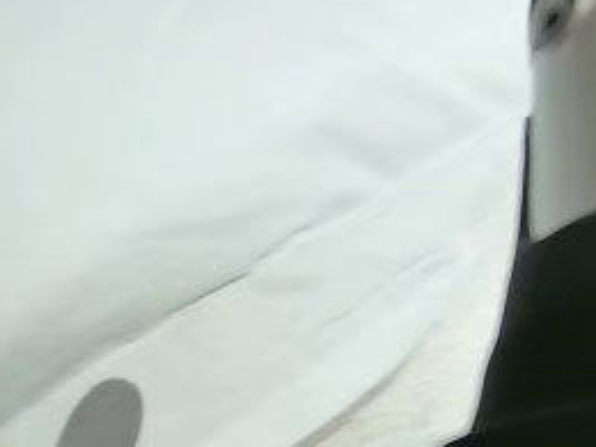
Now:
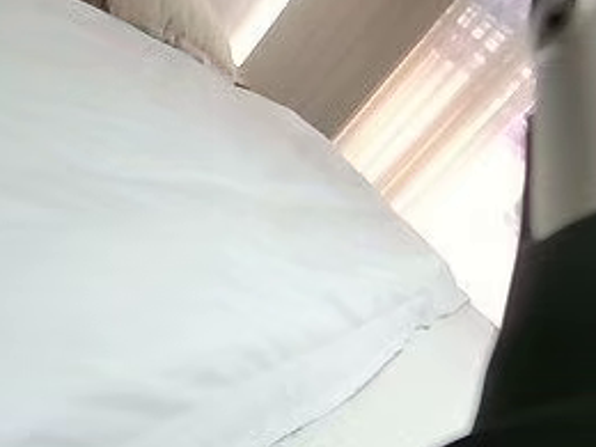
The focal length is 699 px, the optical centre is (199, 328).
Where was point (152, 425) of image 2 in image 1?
[470, 192]
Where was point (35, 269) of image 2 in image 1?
[305, 11]
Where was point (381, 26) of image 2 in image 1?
out of view
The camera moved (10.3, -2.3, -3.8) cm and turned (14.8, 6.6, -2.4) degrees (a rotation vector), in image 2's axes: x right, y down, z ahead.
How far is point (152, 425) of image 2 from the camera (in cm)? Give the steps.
Match in image 1: (470, 192)
Lens distortion: small
Corrected for the turn = (470, 192) rotated by (-14.8, -6.6, 2.4) degrees = (379, 385)
Disparity in x = 379 − 152 = 227 px
Pixels from centre = 379 − 199 = 180 px
Depth = (focal length × move right − pixels from centre × move ahead) / disparity = (699 × 10.3 − 180 × (-3.8)) / 227 = (7199.7 − (-684)) / 227 = 7883.7 / 227 = 34.7 cm
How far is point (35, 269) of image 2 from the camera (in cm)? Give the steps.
Match in image 1: (305, 11)
Lens distortion: small
Corrected for the turn = (305, 11) rotated by (-14.8, -6.6, 2.4) degrees = (227, 215)
Disparity in x = 227 − 35 = 192 px
Pixels from centre = 227 − 199 = 28 px
Depth = (focal length × move right − pixels from centre × move ahead) / disparity = (699 × 10.3 − 28 × (-3.8)) / 192 = (7199.7 − (-106.4)) / 192 = 7306.1 / 192 = 38.1 cm
